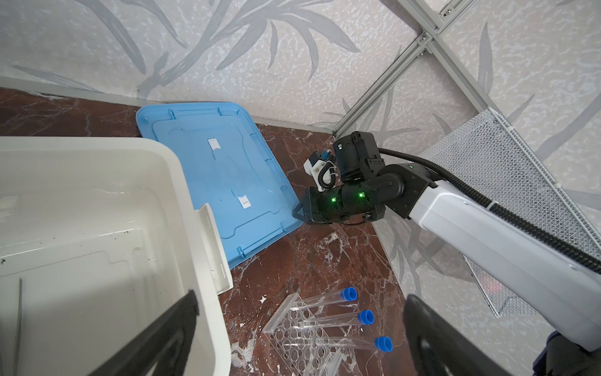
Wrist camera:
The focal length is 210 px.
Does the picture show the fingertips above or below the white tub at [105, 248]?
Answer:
below
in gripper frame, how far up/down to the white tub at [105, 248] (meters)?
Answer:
0.116 meters down
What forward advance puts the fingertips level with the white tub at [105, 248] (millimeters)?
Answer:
about 170 millimeters
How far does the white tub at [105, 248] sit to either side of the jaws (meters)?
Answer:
0.269 meters left
